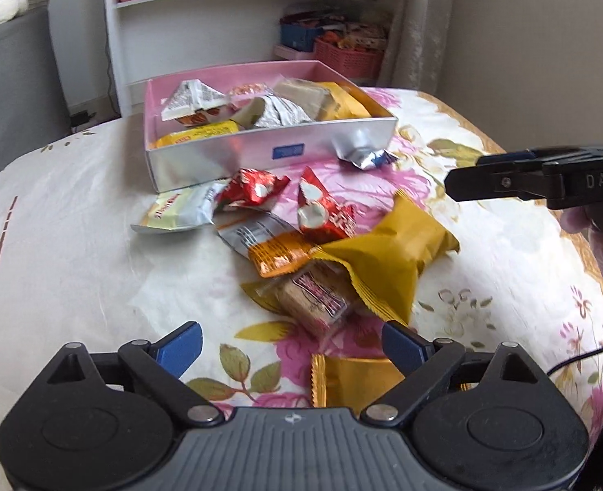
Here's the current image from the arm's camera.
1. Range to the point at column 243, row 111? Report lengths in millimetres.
291 mm
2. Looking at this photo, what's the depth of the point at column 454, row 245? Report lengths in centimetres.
21.8 cm
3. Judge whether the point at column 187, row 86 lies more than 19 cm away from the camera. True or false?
True
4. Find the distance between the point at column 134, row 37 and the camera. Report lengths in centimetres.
78.5 cm
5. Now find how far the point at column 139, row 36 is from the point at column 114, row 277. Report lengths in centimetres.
108.7 cm
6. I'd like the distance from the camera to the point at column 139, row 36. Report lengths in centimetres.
79.2 cm
